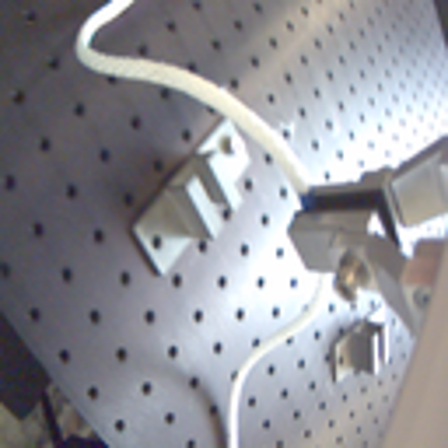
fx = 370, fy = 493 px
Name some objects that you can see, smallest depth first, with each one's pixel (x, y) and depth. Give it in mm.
white plastic bracket: [190, 208]; 209 mm
white plastic bracket: [365, 348]; 324 mm

